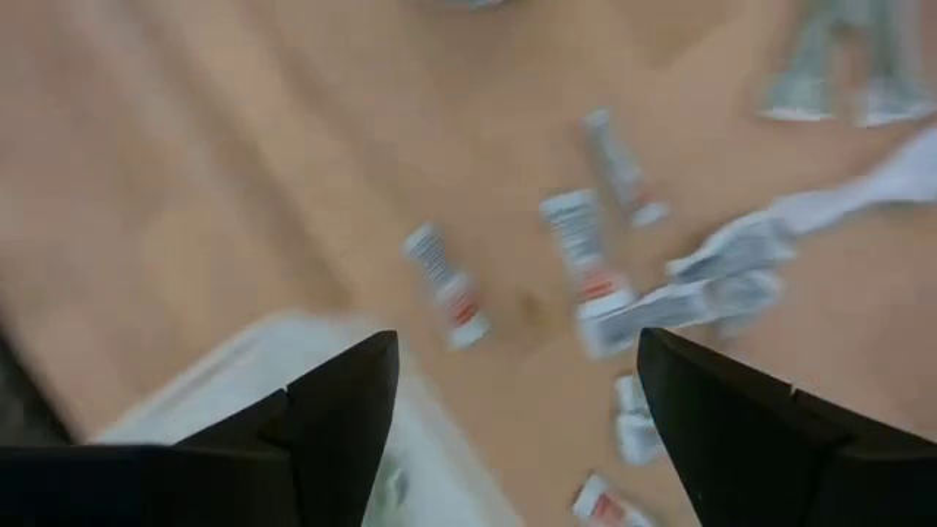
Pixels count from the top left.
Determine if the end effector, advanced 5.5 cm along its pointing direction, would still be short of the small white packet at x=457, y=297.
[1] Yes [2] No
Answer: 1
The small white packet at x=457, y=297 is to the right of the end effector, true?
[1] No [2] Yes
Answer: 1
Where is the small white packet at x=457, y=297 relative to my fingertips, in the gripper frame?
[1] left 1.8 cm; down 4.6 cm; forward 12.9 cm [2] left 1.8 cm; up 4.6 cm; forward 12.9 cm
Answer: 1
